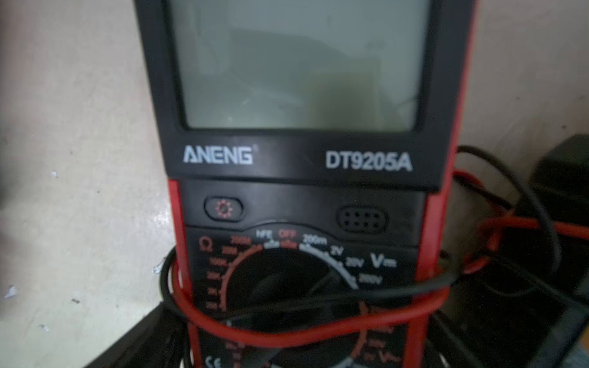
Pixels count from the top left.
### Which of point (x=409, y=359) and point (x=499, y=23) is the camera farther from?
point (x=499, y=23)

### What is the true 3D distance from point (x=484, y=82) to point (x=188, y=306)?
about 144 millimetres

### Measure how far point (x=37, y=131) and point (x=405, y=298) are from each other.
about 161 millimetres

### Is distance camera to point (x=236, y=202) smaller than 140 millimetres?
yes

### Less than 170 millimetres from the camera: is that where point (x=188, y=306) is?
yes

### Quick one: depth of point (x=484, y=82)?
about 96 millimetres

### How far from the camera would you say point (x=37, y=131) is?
about 98 millimetres

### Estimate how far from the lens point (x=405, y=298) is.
about 62 millimetres

